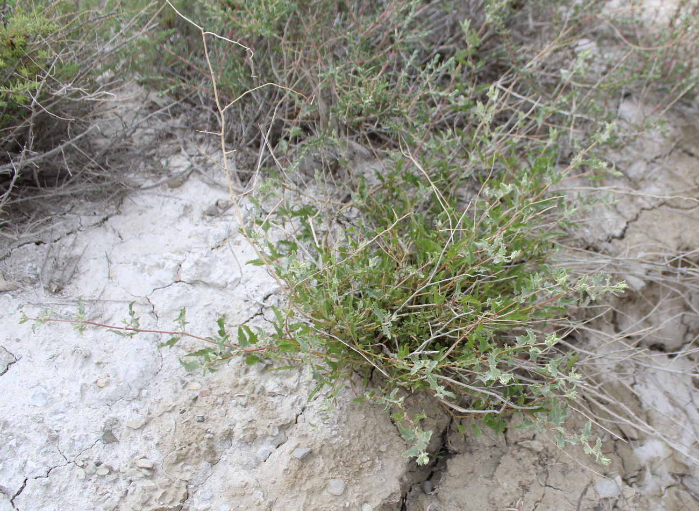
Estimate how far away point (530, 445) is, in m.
0.87
